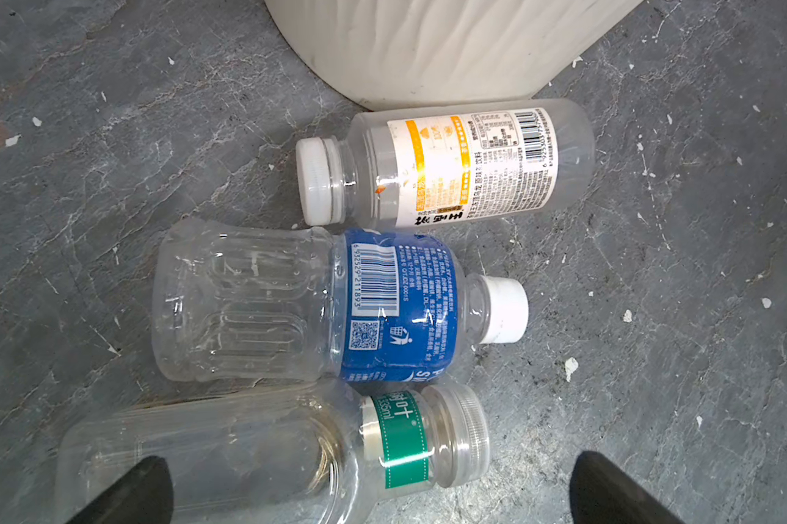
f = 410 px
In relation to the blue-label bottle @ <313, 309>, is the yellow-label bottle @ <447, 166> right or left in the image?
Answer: right
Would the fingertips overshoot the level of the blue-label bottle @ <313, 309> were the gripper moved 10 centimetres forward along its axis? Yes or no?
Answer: yes
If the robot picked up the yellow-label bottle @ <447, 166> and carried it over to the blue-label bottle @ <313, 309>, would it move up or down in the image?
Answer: down
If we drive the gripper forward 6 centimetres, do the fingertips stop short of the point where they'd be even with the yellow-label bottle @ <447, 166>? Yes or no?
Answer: yes
